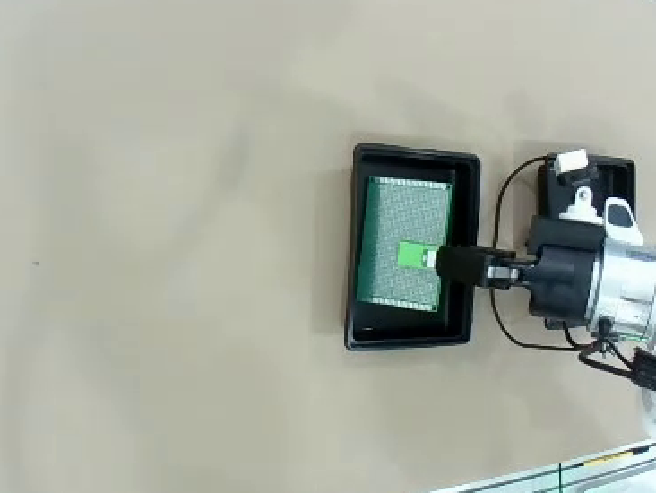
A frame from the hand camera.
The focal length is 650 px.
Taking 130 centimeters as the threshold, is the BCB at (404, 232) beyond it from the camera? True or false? False.
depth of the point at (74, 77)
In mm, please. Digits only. 519
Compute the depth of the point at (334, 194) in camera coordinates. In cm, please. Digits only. 60.7
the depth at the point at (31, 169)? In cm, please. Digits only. 51.2
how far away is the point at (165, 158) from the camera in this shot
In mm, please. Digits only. 551
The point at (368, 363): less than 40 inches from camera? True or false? True.
